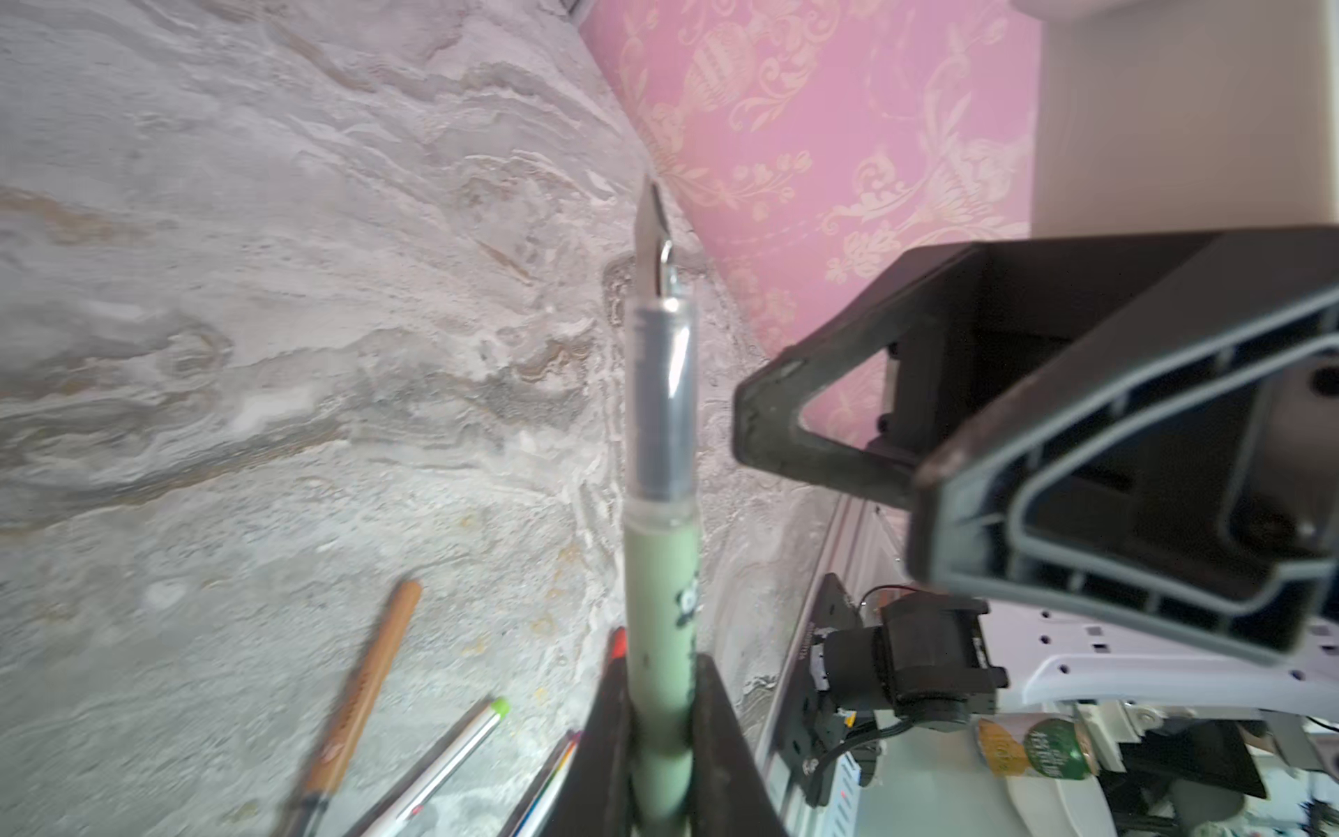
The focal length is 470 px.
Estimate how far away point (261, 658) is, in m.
0.193
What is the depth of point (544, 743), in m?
0.258
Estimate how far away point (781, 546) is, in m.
0.490
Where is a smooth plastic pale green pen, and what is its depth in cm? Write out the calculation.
Location: (662, 533)
Edges: (624, 509), (697, 508)
Size in pixels = √((697 - 624)² + (509 - 508)²) = 73 px
True size ≈ 1.0 cm
Distance = focal length · true size / size in pixels = 470 · 1.0 / 73 = 6.4 cm
